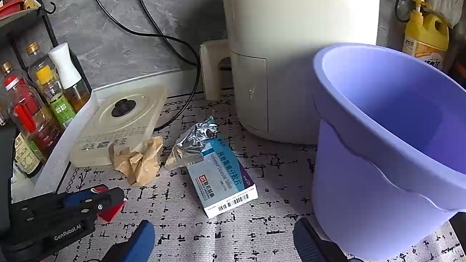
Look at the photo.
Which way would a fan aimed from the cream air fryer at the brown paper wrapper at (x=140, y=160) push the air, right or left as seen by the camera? Left.
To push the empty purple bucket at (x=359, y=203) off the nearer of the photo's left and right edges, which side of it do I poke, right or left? Left.
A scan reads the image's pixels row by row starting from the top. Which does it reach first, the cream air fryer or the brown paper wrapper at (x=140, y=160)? The cream air fryer.
